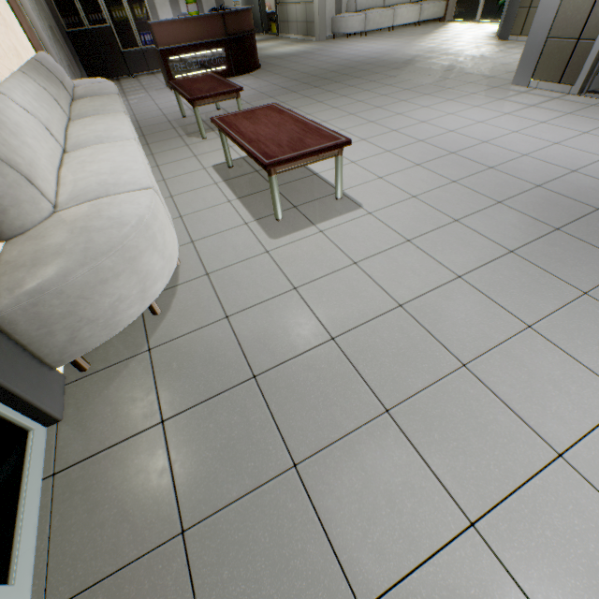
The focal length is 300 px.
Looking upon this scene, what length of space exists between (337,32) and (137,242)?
13015 millimetres

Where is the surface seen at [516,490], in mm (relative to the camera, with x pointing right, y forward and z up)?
(859, 1188, -759)

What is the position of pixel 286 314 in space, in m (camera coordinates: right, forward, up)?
(-0.08, 1.93, -0.10)

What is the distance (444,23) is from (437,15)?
0.50 meters

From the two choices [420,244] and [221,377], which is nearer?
[221,377]

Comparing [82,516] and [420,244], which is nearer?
[82,516]

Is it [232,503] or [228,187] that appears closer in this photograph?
[232,503]

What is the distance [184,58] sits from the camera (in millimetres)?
6859

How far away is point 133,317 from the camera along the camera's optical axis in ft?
5.83

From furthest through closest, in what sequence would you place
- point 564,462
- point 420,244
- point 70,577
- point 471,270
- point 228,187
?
1. point 228,187
2. point 420,244
3. point 471,270
4. point 564,462
5. point 70,577

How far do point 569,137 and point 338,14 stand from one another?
11.1 metres

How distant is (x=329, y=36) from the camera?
10883mm

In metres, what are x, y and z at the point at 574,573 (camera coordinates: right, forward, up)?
(0.93, 1.02, -0.93)

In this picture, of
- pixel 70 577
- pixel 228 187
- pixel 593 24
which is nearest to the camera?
pixel 70 577

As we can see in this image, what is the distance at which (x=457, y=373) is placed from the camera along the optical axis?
1550mm

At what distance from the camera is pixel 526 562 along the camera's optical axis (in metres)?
1.05

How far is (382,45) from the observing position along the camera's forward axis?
9.01 m

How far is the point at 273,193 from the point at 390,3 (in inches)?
529

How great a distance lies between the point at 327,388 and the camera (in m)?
1.56

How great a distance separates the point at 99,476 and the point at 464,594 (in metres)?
1.51

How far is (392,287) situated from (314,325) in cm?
60

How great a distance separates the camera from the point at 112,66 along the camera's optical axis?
332 inches

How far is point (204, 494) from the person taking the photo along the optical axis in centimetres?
127
